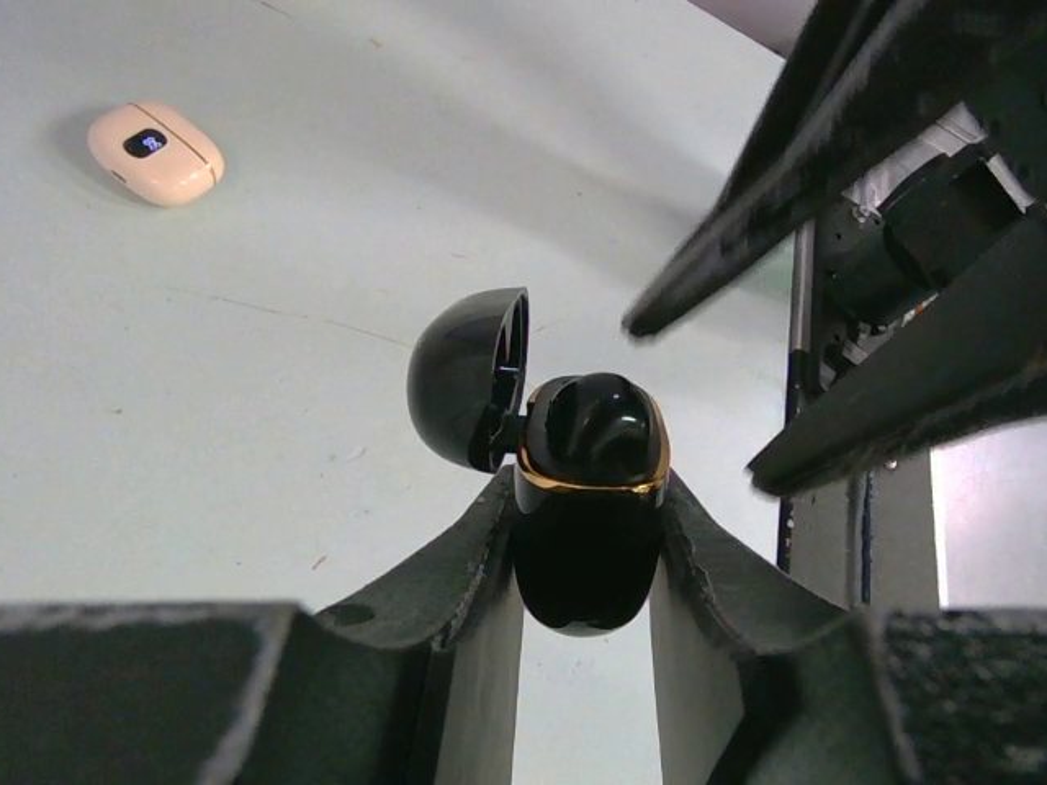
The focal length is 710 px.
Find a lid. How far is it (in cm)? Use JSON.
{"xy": [467, 363], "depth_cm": 9.6}
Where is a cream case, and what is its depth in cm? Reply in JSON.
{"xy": [154, 151], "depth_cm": 33.1}
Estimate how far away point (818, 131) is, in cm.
9.5
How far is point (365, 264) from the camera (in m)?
0.381
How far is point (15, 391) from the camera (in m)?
0.288
